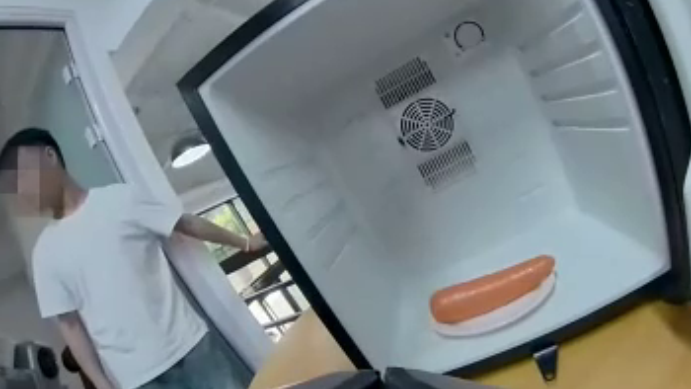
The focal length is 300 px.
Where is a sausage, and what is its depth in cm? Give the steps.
Location: (460, 303)
Edges: (433, 311), (549, 273)
Apparent span = √((549 - 433)² + (311 - 273)²) = 122 px
Actual span ≈ 16.3 cm
Distance = focal length · actual span / apparent span = 300 · 16.3 / 122 = 40.1 cm
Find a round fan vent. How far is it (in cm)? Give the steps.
Location: (425, 119)
Edges: (425, 151), (429, 98)
Apparent span = √((429 - 425)² + (151 - 98)²) = 53 px
Actual span ≈ 8.6 cm
Distance = focal length · actual span / apparent span = 300 · 8.6 / 53 = 48.7 cm
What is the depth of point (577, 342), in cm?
32.2
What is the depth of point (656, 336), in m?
0.258
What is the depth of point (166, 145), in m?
3.357
